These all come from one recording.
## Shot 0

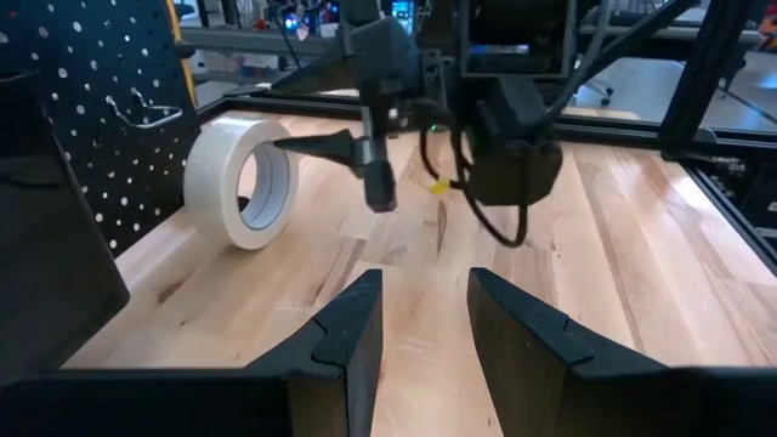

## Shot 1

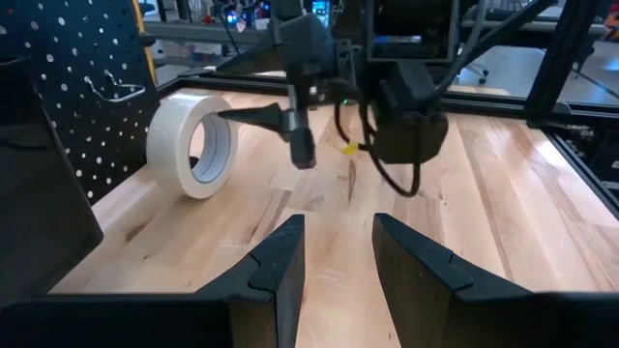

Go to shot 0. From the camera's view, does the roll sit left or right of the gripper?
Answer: left
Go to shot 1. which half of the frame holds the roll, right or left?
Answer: left
